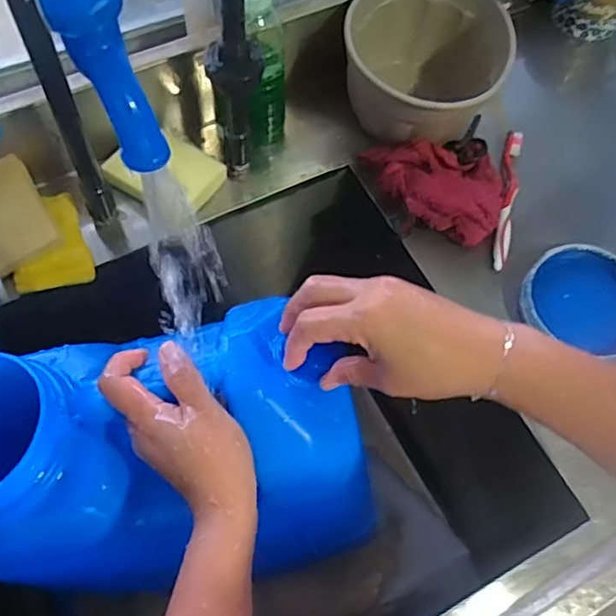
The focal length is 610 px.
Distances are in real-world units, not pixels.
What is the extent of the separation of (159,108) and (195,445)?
45.3cm

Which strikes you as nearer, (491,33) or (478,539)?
(491,33)

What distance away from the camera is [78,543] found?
0.434m

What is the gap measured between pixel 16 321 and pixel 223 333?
1.099 ft

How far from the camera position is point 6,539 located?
1.364 feet

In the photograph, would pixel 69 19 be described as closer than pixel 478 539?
Yes

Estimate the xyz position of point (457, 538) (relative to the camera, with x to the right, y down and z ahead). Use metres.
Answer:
(0.210, 0.323, 0.848)

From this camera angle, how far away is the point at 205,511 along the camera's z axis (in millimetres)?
371

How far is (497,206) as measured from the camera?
0.632 m

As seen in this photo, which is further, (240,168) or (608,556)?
(240,168)

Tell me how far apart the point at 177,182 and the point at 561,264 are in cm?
40.6

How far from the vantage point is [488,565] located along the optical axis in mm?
825

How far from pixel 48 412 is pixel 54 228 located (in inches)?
8.78

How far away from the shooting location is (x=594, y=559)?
0.529 meters

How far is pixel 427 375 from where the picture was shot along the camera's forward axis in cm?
35.8

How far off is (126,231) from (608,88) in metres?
0.712

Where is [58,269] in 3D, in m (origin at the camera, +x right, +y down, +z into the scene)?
(-0.240, -0.037, 0.586)

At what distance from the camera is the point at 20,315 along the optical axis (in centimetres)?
65.1

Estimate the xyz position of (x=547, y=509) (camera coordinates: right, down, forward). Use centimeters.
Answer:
(31.4, 26.4, 79.3)

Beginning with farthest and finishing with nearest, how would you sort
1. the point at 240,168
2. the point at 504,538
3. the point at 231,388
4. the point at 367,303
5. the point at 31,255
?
the point at 504,538 → the point at 240,168 → the point at 31,255 → the point at 231,388 → the point at 367,303

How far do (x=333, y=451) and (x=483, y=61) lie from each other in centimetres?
48.8

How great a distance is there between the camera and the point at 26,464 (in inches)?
16.09

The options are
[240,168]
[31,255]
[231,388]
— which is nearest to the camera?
[231,388]
